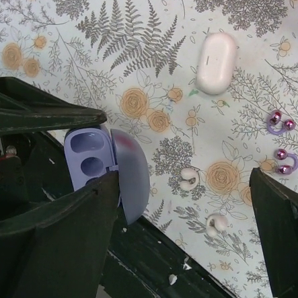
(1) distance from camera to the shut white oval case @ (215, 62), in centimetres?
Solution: The camera is 28.7 cm from the shut white oval case @ (215, 62).
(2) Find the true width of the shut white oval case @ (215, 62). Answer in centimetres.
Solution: Somewhere near 4.0 cm.
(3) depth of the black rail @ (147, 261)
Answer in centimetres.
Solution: Maybe 35.7 cm.
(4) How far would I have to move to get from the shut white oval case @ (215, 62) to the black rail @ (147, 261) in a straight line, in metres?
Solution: It comes to 0.271 m.
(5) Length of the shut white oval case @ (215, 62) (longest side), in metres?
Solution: That's around 0.068 m.
